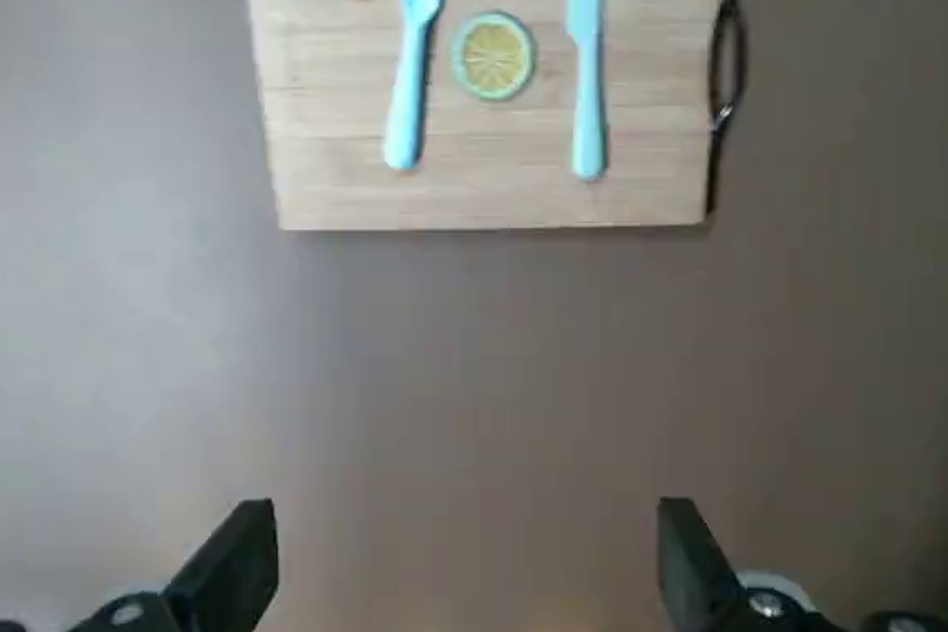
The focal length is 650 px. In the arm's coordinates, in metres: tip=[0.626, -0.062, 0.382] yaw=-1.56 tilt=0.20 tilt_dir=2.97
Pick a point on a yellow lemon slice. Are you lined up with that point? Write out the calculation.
Yellow lemon slice: pixel (493, 44)
Going straight down, the gripper lands at: (515, 200)
Gap right in the image ~ -0.016 m
Gap up in the image ~ 0.114 m
Image right, in the arm's axes = (cos(yaw), sin(yaw)) = (cos(-1.56), sin(-1.56)) = (0.011, -1.000)
Image up, in the arm's axes = (-sin(yaw), cos(yaw)) = (1.000, 0.011)
Move = gap right * image right + gap up * image up = -0.016 * (0.011, -1.000) + 0.114 * (1.000, 0.011) = (0.114, 0.017) m
Goal = tip + move = (0.626, -0.062) + (0.114, 0.017) = (0.740, -0.045) m
Length of the move = sqrt(0.114**2 + 0.017**2) = 0.115 m
Lined up (within 0.02 m)? 0.115 >= 0.02, so no
